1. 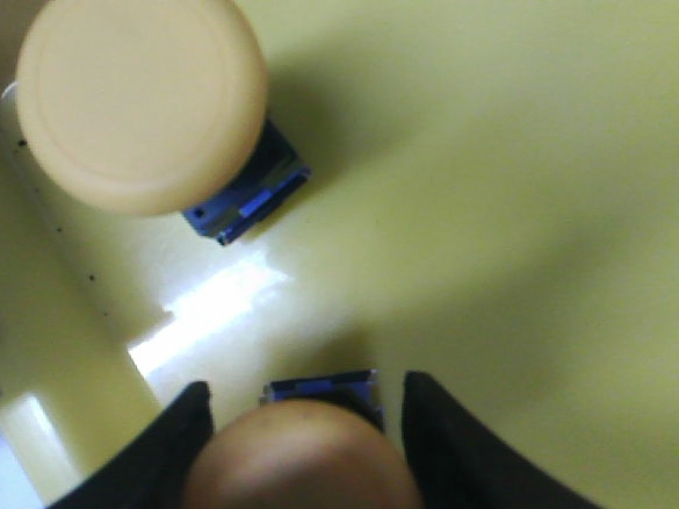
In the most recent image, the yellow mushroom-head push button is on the left.
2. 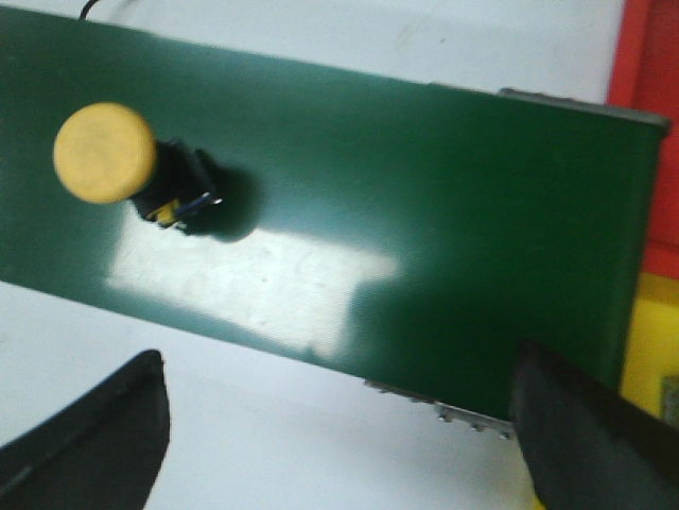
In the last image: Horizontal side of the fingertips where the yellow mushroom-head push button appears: left
